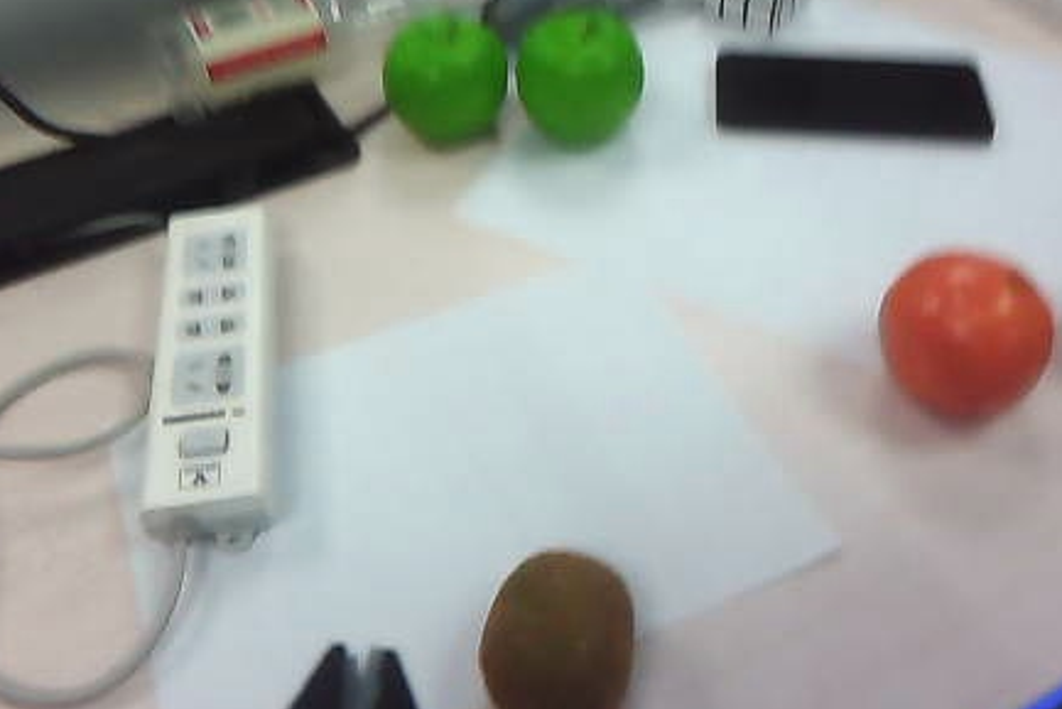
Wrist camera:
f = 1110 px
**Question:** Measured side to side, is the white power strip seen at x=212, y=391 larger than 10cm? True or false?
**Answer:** false

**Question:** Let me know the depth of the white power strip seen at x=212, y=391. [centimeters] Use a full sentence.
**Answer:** The white power strip seen at x=212, y=391 has a depth from the camera of 53.9cm.

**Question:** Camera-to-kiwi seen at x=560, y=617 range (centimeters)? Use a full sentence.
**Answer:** The camera's distance to the kiwi seen at x=560, y=617 comes out to 42.9cm.

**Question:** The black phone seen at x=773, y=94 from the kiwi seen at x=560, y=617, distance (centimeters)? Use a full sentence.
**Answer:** Measured point to point, the black phone seen at x=773, y=94 and the kiwi seen at x=560, y=617 are 41.3cm apart.

